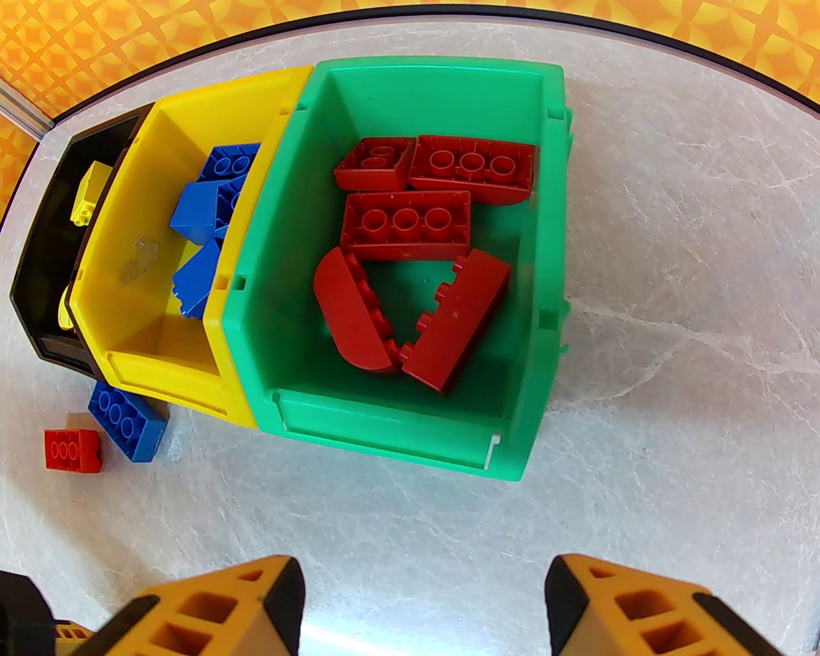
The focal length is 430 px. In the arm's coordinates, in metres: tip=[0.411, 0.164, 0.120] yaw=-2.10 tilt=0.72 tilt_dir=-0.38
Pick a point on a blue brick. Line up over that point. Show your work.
Blue brick: pixel (135, 426)
Where the gripper would land: (449, 506)
Error right in the image ≈ -0.188 m
Error up in the image ≈ 0.035 m
Image right, in the arm's axes = (cos(yaw), sin(yaw)) = (cos(-2.10), sin(-2.10)) = (-0.505, -0.863)
Image up, in the arm's axes = (-sin(yaw), cos(yaw)) = (0.863, -0.505)
Move = error right · image right + error up · image up = -0.188 · (-0.505, -0.863) + 0.035 · (0.863, -0.505) = (0.125, 0.145) m
Goal = tip + move = (0.411, 0.164) + (0.125, 0.145) = (0.536, 0.309) m
Distance to move = √(0.125² + 0.145²) = 0.191 m
Lined up before moving (within 0.02 m)? 0.191 ≥ 0.02, so no
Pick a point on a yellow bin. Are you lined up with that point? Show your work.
Yellow bin: pixel (246, 106)
Where the gripper would land: (449, 506)
Error right in the image ≈ -0.103 m
Error up in the image ≈ 0.210 m
Image right, in the arm's axes = (cos(yaw), sin(yaw)) = (cos(-2.10), sin(-2.10)) = (-0.505, -0.863)
Image up, in the arm's axes = (-sin(yaw), cos(yaw)) = (0.863, -0.505)
Move = error right · image right + error up · image up = -0.103 · (-0.505, -0.863) + 0.210 · (0.863, -0.505) = (0.233, -0.017) m
Goal = tip + move = (0.411, 0.164) + (0.233, -0.017) = (0.644, 0.147) m
Distance to move = √(0.233² + (-0.017)²) = 0.234 m
Lined up (within 0.02 m)? 0.234 ≥ 0.02, so no
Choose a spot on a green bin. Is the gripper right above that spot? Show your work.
Green bin: pixel (303, 393)
Where the gripper would land: (449, 506)
Error right in the image ≈ -0.058 m
Error up in the image ≈ 0.052 m
Image right, in the arm's axes = (cos(yaw), sin(yaw)) = (cos(-2.10), sin(-2.10)) = (-0.505, -0.863)
Image up, in the arm's axes = (-sin(yaw), cos(yaw)) = (0.863, -0.505)
Move = error right · image right + error up · image up = -0.058 · (-0.505, -0.863) + 0.052 · (0.863, -0.505) = (0.074, 0.024) m
Goal = tip + move = (0.411, 0.164) + (0.074, 0.024) = (0.485, 0.188) m
Distance to move = √(0.074² + 0.024²) = 0.078 m
Lined up (within 0.02 m)? 0.078 ≥ 0.02, so no
